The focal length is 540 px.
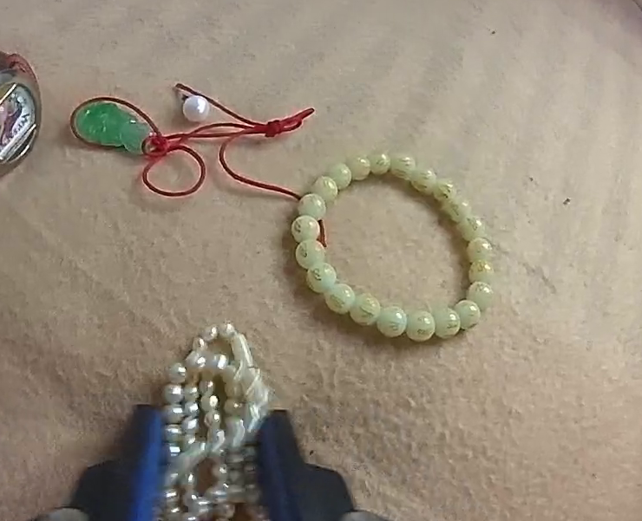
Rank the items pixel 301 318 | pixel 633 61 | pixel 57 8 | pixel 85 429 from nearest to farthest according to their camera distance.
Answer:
pixel 85 429
pixel 301 318
pixel 57 8
pixel 633 61

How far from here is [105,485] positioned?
8.0cm

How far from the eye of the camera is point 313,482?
0.09 m

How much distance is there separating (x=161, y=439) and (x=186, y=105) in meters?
0.10

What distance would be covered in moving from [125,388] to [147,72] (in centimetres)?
10.8

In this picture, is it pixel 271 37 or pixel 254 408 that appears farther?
pixel 271 37

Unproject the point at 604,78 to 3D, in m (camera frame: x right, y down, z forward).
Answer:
(0.144, -0.088, 0.227)

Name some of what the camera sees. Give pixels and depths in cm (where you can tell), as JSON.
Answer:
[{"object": "pale green bead bracelet", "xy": [390, 244]}, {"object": "small pearl", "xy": [195, 107], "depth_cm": 15.8}, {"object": "red cord", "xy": [157, 146]}, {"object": "watch", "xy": [0, 123], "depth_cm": 12.9}]

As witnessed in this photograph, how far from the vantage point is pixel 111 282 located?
0.13 meters

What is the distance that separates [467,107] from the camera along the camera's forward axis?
0.19m

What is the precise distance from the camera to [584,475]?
0.13 metres

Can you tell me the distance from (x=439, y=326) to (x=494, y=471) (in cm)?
4.1

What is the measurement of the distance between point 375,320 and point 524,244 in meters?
0.06

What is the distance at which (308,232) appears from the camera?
143 mm

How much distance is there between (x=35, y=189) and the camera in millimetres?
139

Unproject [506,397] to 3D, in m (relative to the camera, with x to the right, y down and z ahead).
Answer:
(0.052, 0.036, 0.138)

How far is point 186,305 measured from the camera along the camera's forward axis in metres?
0.13

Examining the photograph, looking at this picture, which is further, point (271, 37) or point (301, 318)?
point (271, 37)
